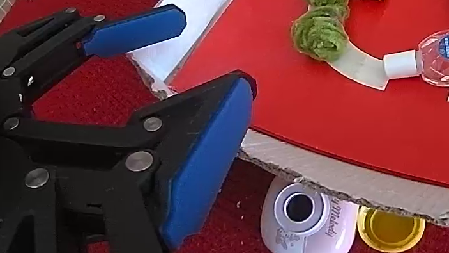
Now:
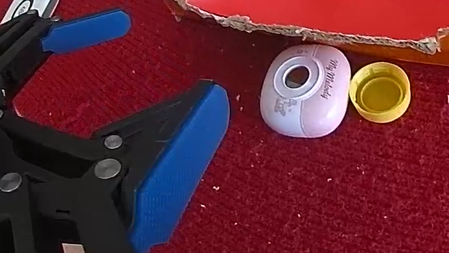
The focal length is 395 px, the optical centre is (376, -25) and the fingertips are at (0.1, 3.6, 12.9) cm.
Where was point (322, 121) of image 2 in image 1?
out of view
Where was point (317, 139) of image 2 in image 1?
out of view
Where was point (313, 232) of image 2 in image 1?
out of view
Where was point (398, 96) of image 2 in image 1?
[411, 227]
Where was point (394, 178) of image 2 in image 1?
out of view
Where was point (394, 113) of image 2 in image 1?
[406, 244]
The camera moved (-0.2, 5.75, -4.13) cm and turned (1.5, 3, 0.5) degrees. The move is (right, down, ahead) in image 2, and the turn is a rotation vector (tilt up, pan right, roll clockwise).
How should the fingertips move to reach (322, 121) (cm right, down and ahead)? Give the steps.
In image 1: out of view, so can't triangulate
Depth ~ 17.6 cm
Right of the camera ~ -2.5 cm
Down from the camera ~ 6.9 cm
Offset = (right, down, depth) - fingertips = (-2.5, 6.9, 17.6) - (0.1, 3.6, 12.9) = (-2.6, 3.3, 4.7) cm
Would the fingertips close on that exact spot? no
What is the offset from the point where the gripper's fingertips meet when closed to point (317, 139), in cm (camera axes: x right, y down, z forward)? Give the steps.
In image 1: out of view, so can't triangulate
Depth ~ 18.7 cm
Right of the camera ~ -3.0 cm
Down from the camera ~ 8.3 cm
Offset = (right, down, depth) - fingertips = (-3.0, 8.3, 18.7) - (0.1, 3.6, 12.9) = (-3.1, 4.7, 5.8) cm
Would the fingertips close on that exact spot? no
